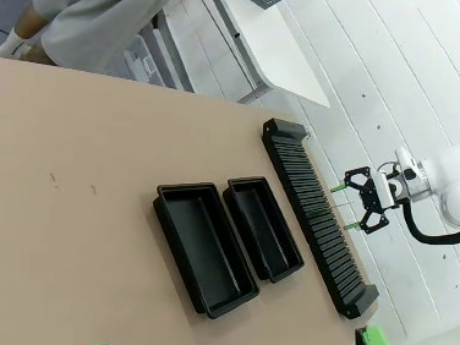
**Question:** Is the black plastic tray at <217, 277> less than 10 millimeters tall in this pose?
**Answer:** nope

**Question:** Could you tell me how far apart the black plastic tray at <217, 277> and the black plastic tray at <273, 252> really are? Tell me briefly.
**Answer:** approx 186 millimeters

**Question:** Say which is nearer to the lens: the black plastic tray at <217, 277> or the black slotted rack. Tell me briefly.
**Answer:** That would be the black plastic tray.

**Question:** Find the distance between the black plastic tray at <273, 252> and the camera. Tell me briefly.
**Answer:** Its depth is about 799 millimeters.

